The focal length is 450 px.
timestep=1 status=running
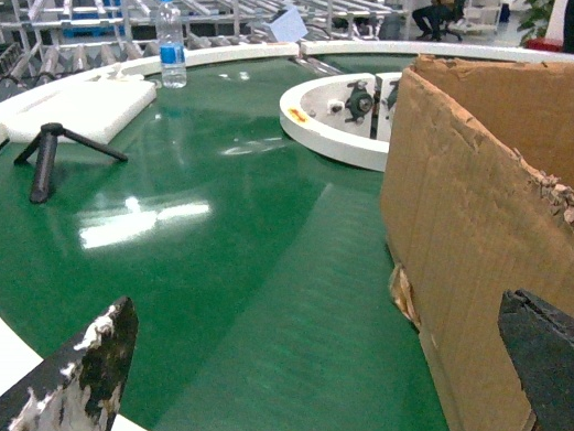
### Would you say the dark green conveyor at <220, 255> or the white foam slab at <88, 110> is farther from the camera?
I'd go with the white foam slab.

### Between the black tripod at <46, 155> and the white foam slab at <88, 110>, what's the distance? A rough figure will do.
The distance is about 246 mm.

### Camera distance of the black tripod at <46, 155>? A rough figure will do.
Estimated at 629 mm.

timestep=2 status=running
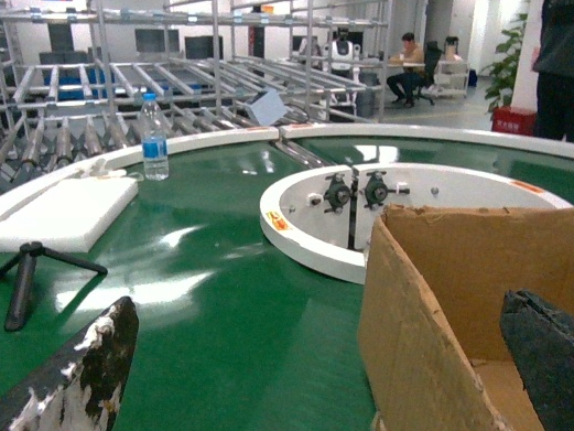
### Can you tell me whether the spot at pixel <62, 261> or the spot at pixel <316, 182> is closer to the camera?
That would be the spot at pixel <62, 261>.

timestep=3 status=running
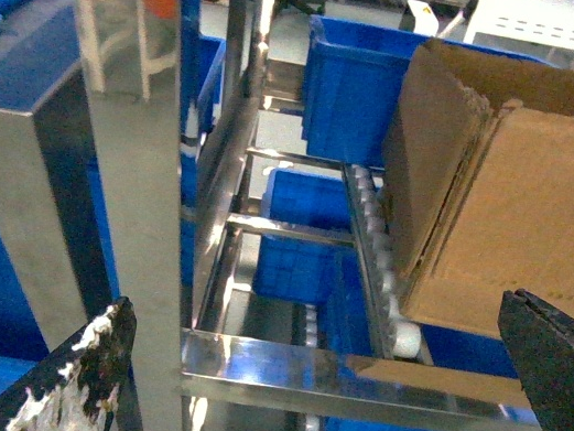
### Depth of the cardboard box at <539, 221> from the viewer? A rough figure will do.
Approximately 332 mm.

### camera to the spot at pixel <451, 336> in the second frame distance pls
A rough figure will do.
Around 263 mm.

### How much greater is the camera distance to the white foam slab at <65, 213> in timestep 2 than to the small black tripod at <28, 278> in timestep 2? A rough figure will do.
About 230 mm further away.

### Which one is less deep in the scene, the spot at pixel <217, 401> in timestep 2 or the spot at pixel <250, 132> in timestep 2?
The spot at pixel <217, 401> in timestep 2 sits closer.

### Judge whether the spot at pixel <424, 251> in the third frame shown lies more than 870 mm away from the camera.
No

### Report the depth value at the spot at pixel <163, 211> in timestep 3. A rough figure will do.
That's 232 mm.

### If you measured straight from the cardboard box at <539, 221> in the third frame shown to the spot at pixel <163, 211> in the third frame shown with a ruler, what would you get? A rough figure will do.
I get 271 mm.

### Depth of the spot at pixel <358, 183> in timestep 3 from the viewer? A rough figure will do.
About 660 mm.

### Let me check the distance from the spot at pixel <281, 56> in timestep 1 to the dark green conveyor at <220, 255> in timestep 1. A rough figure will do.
They're about 1138 mm apart.

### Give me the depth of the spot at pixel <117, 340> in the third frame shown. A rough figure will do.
Roughly 88 mm.

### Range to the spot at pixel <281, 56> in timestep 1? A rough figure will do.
That's 1478 mm.

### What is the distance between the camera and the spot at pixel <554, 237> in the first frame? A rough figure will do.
That's 179 mm.

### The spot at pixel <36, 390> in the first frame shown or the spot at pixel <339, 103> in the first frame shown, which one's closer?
That would be the spot at pixel <36, 390> in the first frame shown.

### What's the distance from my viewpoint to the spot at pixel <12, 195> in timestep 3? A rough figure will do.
About 227 mm.

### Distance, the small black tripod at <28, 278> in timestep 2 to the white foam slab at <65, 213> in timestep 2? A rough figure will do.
Close to 256 mm.

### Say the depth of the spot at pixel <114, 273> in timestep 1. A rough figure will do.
About 463 mm.

